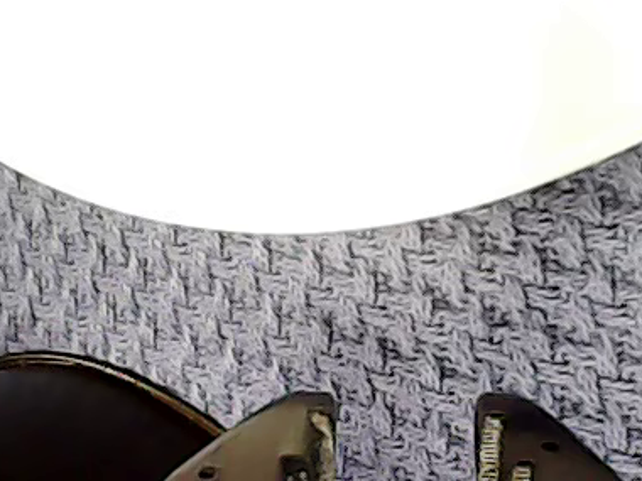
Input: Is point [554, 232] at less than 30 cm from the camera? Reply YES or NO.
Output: YES
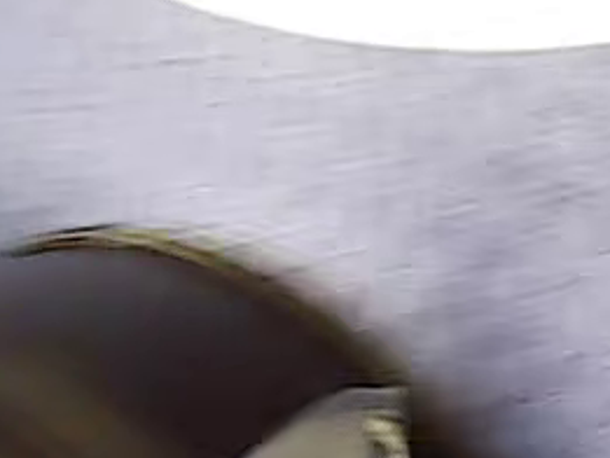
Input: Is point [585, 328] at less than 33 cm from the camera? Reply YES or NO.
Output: YES
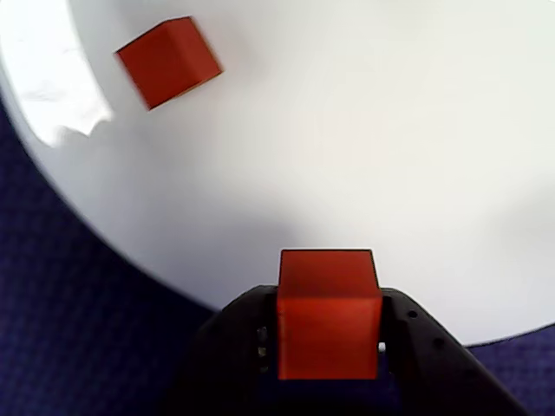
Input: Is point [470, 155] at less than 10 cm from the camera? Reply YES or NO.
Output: NO
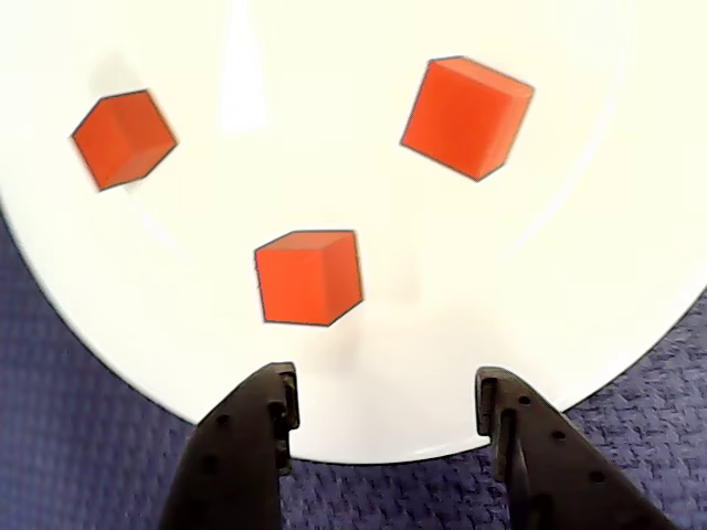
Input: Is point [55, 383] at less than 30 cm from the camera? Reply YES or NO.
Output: YES
